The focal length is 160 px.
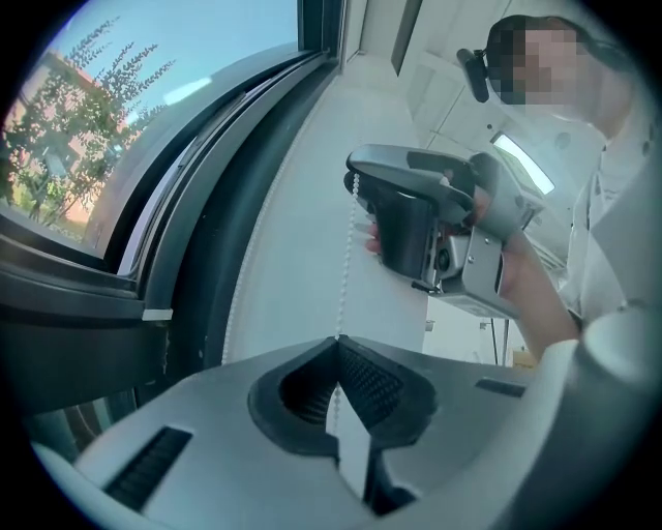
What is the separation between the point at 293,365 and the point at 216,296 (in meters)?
0.113

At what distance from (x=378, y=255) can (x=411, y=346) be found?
0.367 feet

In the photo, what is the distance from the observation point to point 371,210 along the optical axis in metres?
0.146

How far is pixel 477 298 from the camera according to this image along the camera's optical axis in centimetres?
7.9

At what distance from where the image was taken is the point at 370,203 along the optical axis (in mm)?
138

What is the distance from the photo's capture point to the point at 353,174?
0.123 meters

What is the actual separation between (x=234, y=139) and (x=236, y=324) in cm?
21.6

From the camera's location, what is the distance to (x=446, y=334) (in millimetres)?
1589

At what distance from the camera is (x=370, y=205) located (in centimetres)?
14.1

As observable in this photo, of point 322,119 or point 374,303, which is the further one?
point 322,119

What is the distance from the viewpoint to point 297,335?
0.152 meters

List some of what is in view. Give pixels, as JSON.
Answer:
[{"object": "bead chain", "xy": [343, 281]}]

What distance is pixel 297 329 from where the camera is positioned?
153 millimetres

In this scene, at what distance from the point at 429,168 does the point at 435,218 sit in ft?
0.146

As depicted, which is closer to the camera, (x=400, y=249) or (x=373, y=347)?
(x=373, y=347)

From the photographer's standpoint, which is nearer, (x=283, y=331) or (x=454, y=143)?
(x=283, y=331)

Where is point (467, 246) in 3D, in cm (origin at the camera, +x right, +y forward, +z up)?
(9.2, 8.7, 1.1)

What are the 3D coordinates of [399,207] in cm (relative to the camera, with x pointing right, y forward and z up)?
(5.7, 12.4, 4.8)
